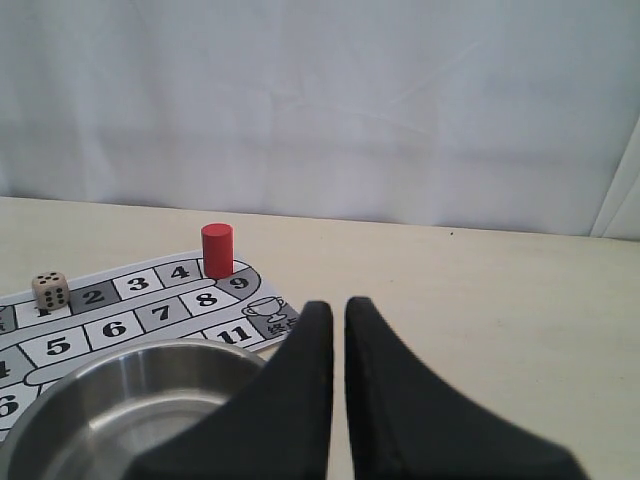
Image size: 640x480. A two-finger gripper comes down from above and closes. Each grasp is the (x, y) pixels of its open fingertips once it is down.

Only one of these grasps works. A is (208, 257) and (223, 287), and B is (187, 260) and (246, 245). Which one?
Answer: B

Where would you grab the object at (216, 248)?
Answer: [[193, 254], [242, 251]]

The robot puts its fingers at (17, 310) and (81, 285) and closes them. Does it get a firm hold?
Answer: Yes

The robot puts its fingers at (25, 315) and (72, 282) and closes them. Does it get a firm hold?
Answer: Yes

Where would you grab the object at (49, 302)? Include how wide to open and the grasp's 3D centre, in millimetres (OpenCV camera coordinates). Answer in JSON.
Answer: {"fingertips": [[22, 304], [81, 291]], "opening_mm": 53, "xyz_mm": [-268, 78, 501]}

